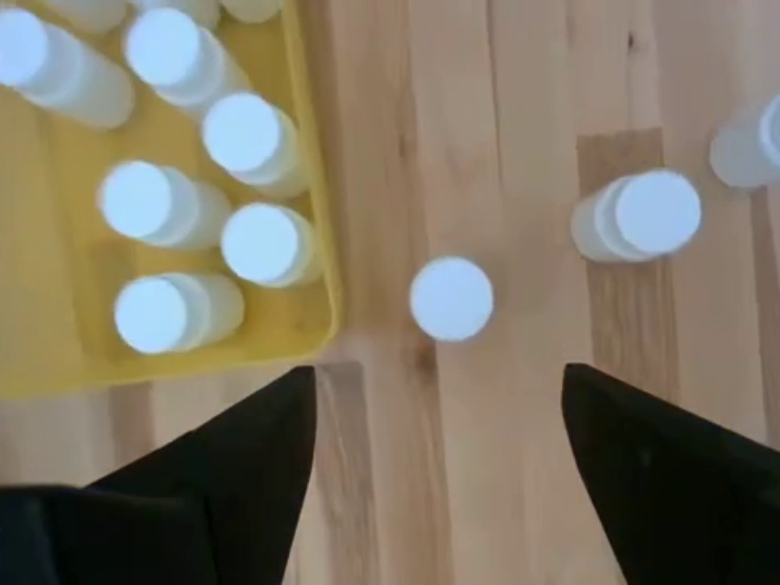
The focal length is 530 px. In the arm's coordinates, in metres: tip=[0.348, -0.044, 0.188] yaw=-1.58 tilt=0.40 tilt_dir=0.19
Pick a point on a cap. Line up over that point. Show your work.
Cap: pixel (452, 293)
Where the gripper would land: (443, 344)
Error right in the image ≈ 0.004 m
Error up in the image ≈ 0.026 m
Image right, in the arm's axes = (cos(yaw), sin(yaw)) = (cos(-1.58), sin(-1.58)) = (-0.009, -1.000)
Image up, in the arm's axes = (-sin(yaw), cos(yaw)) = (1.000, -0.009)
Move = error right · image right + error up · image up = 0.004 · (-0.009, -1.000) + 0.026 · (1.000, -0.009) = (0.026, -0.004) m
Goal = tip + move = (0.348, -0.044) + (0.026, -0.004) = (0.374, -0.048) m
Length of the move = √(0.026² + (-0.004)²) = 0.026 m
Lined up before the move (within 0.02 m)? 0.026 ≥ 0.02, so no
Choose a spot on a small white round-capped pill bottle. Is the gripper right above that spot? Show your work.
Small white round-capped pill bottle: pixel (637, 220)
Where the gripper would land: (443, 344)
Error right in the image ≈ 0.082 m
Error up in the image ≈ 0.057 m
Image right, in the arm's axes = (cos(yaw), sin(yaw)) = (cos(-1.58), sin(-1.58)) = (-0.009, -1.000)
Image up, in the arm's axes = (-sin(yaw), cos(yaw)) = (1.000, -0.009)
Move = error right · image right + error up · image up = 0.082 · (-0.009, -1.000) + 0.057 · (1.000, -0.009) = (0.056, -0.083) m
Goal = tip + move = (0.348, -0.044) + (0.056, -0.083) = (0.404, -0.127) m
Length of the move = √(0.056² + (-0.083)²) = 0.100 m
Lined up (within 0.02 m)? 0.100 ≥ 0.02, so no
